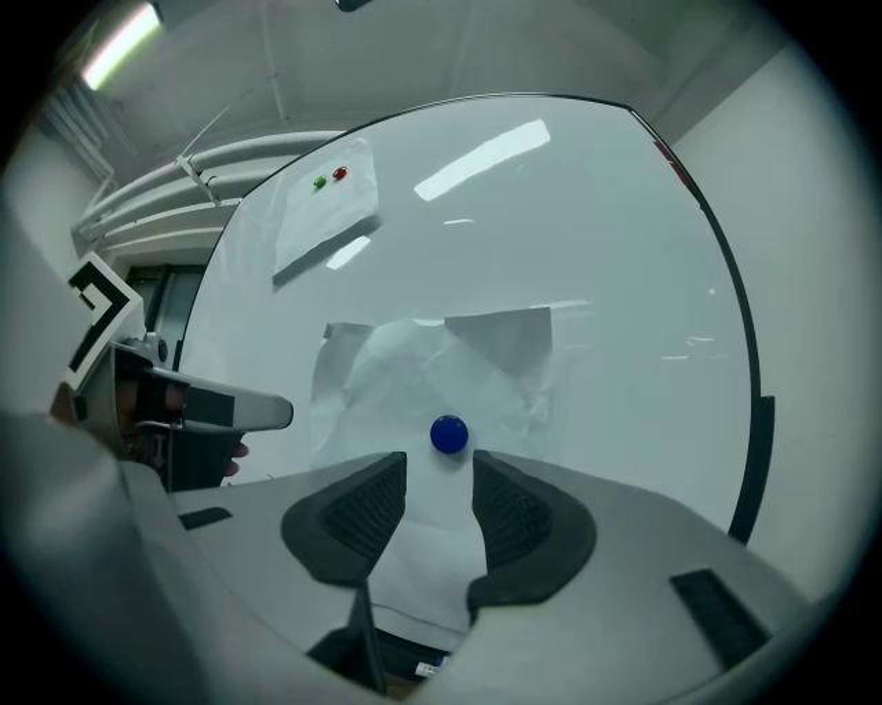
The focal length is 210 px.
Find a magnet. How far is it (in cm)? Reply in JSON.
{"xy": [449, 437], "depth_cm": 15.0}
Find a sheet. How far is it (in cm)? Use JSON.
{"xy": [455, 357], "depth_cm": 16.8}
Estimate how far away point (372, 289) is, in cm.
20.8
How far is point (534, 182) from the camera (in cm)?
19.0
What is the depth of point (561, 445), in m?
0.14
